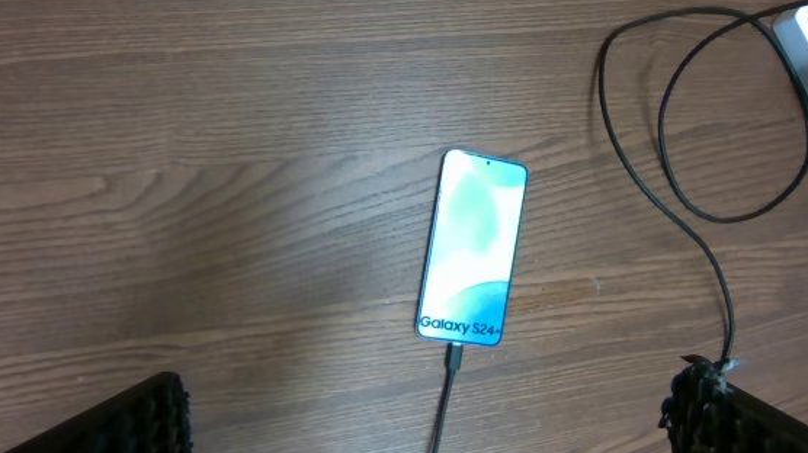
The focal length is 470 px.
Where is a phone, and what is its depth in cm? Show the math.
Position in the image: (483, 180)
Edge pixels: (457, 341), (487, 156)
Size in the image = √((487 - 457)² + (341 - 156)²) = 187 px
Real size ≈ 15.7 cm
Depth = focal length × real size / size in the image = 470 × 15.7 / 187 = 39.5 cm
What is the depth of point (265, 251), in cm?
37.0
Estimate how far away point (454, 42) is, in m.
0.40
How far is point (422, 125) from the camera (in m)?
0.40
